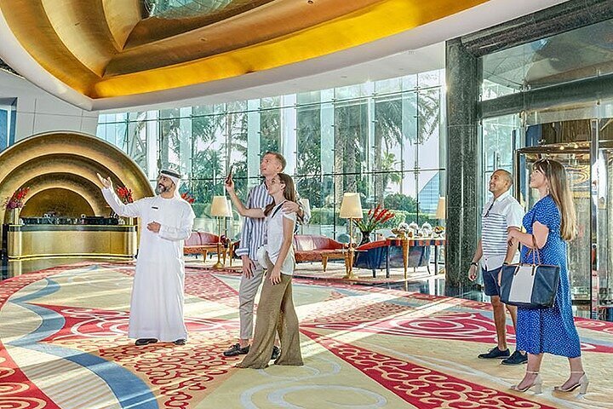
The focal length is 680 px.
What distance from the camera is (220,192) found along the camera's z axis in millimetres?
21562

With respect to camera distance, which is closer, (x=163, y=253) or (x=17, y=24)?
(x=163, y=253)

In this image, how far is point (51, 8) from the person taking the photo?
35.8 ft

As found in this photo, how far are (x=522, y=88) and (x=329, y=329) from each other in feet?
16.5

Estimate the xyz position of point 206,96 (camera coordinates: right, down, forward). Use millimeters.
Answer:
(-2194, -2362, 14867)

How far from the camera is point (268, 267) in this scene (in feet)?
16.6

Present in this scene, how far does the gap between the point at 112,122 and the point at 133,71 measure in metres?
8.80

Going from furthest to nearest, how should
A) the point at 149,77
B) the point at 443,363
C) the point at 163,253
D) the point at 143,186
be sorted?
the point at 143,186
the point at 149,77
the point at 163,253
the point at 443,363

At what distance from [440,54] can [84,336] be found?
840 cm

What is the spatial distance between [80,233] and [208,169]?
5.31 m

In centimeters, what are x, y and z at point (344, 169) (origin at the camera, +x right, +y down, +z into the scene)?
(106, -99, 1895)

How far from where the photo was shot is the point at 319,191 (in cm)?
1936

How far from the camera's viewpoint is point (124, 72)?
1504 centimetres

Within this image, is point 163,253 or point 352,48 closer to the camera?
point 163,253

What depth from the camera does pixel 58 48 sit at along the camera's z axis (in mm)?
12930

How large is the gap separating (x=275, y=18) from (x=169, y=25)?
279cm

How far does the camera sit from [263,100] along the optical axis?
20359 mm

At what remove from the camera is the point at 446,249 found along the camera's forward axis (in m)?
10.7

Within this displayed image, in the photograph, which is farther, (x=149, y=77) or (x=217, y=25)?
(x=149, y=77)

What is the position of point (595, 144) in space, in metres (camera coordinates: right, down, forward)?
(3.37, -0.70, 7.89)

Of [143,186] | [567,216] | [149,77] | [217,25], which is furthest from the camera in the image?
[143,186]

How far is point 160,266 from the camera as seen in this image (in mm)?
5980

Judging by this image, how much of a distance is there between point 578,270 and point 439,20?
4040 mm
